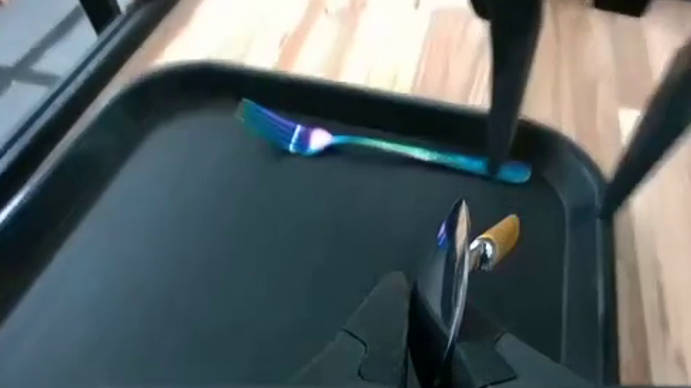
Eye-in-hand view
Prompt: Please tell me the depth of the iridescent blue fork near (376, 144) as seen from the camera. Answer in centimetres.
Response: 34

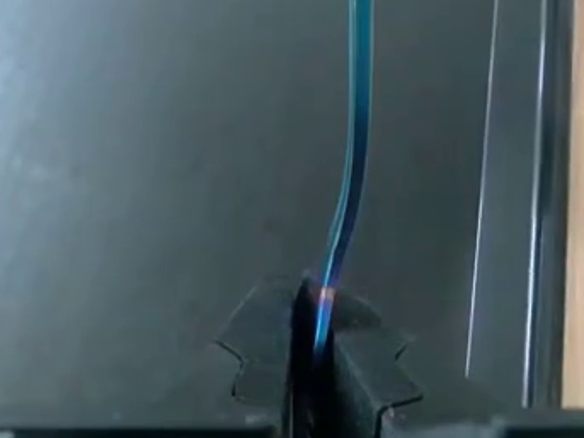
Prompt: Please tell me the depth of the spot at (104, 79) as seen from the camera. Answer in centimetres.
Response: 24

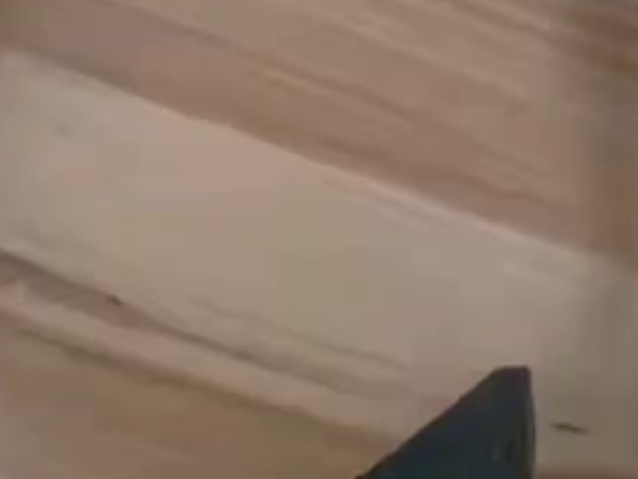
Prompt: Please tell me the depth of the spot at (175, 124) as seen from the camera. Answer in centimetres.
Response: 12

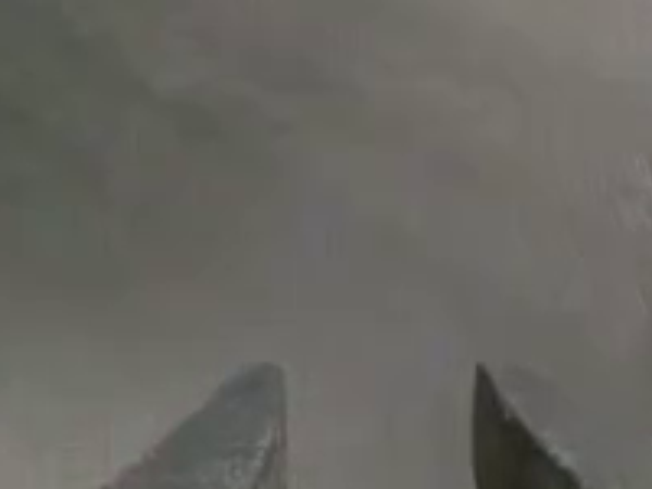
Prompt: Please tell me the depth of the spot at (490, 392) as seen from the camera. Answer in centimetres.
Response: 10

